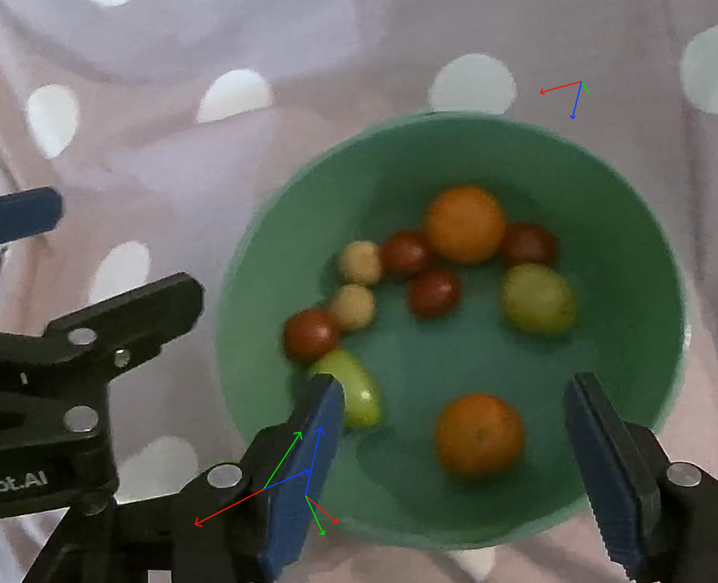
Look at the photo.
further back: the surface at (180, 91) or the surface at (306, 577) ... The surface at (180, 91)
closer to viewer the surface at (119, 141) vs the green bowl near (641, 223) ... The green bowl near (641, 223)
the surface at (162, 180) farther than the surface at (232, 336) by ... 0.164 m
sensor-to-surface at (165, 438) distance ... 0.262 m
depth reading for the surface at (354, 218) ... 0.280 m
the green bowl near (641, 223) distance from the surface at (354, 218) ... 0.159 m
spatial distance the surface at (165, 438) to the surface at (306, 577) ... 0.118 m
